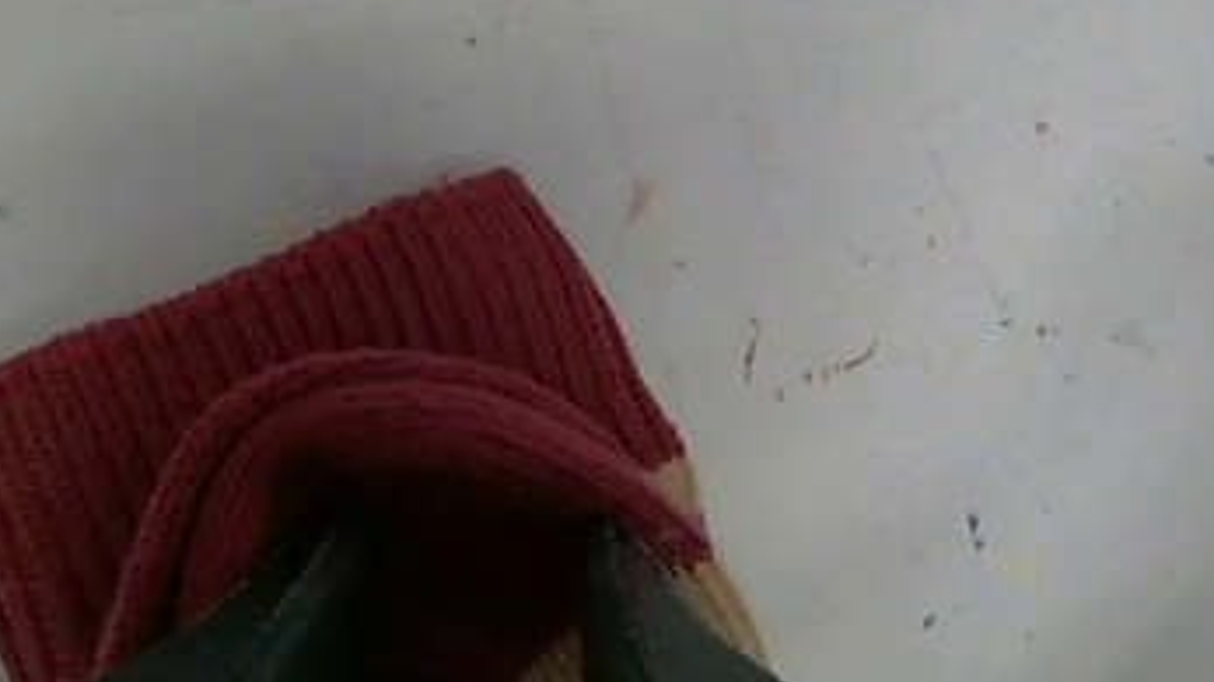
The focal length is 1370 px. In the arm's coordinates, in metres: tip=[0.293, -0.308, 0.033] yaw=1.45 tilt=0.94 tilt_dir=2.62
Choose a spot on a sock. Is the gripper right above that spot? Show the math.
Sock: at (418, 372)
Where the gripper would land: (472, 545)
Gap right in the image ≈ -0.006 m
Gap up in the image ≈ 0.019 m
Image right, in the arm's axes = (cos(yaw), sin(yaw)) = (cos(1.45), sin(1.45)) = (0.121, 0.993)
Image up, in the arm's axes = (-sin(yaw), cos(yaw)) = (-0.993, 0.121)
Move = gap right · image right + gap up · image up = -0.006 · (0.121, 0.993) + 0.019 · (-0.993, 0.121) = (-0.020, -0.004) m
Target = tip + move = (0.293, -0.308) + (-0.020, -0.004) = (0.273, -0.312) m
Length of the move = √((-0.020)² + (-0.004)²) = 0.02040 m
Lined up (within 0.02 m)? 0.02040 ≥ 0.02, so no
